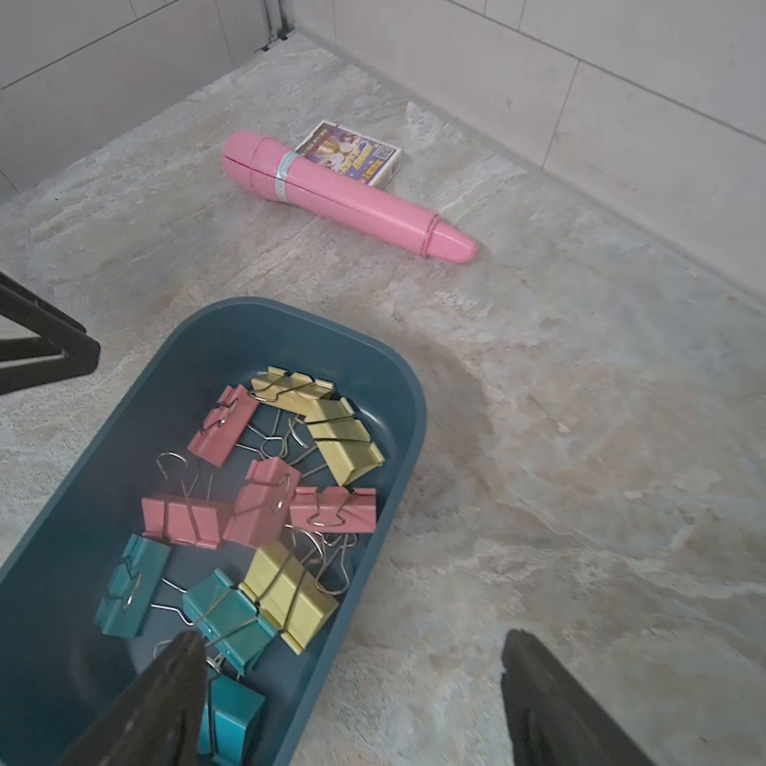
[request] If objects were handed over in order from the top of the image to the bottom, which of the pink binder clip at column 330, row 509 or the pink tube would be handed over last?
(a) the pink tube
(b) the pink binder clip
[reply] b
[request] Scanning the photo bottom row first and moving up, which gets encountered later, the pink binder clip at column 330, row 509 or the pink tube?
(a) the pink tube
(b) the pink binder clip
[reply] a
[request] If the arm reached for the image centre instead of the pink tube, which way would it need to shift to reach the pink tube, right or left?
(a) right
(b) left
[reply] b
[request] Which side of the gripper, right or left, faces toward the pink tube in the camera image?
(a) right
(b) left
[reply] b
